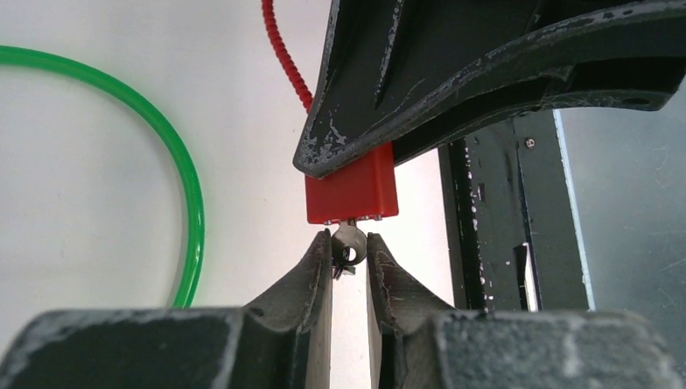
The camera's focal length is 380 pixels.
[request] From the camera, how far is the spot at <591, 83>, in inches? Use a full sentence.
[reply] Measured from the camera, the spot at <591, 83> is 4.6 inches away.
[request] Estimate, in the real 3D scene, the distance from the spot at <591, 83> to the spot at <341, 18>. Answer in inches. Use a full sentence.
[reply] The segment joining the spot at <591, 83> and the spot at <341, 18> has a length of 3.2 inches.
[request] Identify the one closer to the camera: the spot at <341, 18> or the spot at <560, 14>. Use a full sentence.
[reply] Between the spot at <341, 18> and the spot at <560, 14>, the one that comes first in depth is the spot at <560, 14>.
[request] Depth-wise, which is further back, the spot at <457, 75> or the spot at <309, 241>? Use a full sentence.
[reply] Between the spot at <457, 75> and the spot at <309, 241>, the more distant from the lens is the spot at <309, 241>.
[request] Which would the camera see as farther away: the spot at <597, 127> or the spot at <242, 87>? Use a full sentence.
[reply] Looking at the spot at <597, 127> and the spot at <242, 87>, the one further back is the spot at <597, 127>.
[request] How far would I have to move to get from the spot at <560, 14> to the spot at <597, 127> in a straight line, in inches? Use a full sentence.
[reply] The segment joining the spot at <560, 14> and the spot at <597, 127> has a length of 15.9 inches.
